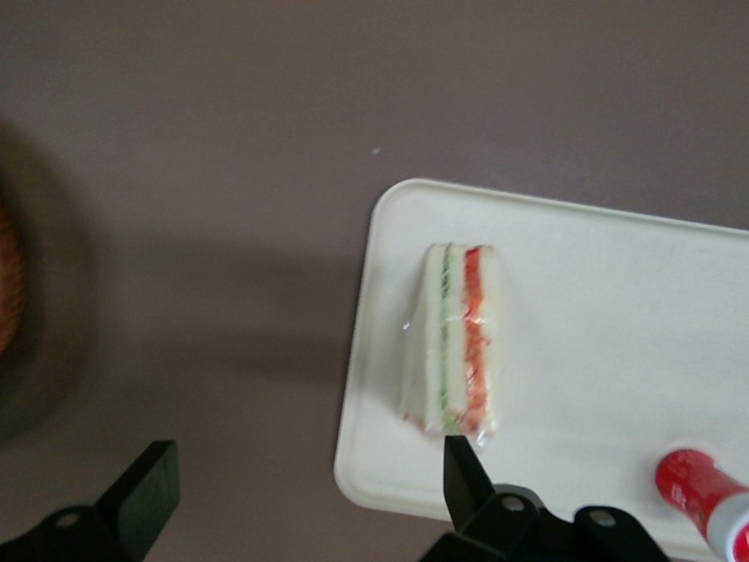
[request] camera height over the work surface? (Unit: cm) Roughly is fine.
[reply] 36
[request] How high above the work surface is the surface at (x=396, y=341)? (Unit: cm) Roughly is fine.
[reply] 0
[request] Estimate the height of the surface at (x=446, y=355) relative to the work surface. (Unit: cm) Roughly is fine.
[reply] 7
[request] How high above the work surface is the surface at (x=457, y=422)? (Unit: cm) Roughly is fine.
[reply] 10
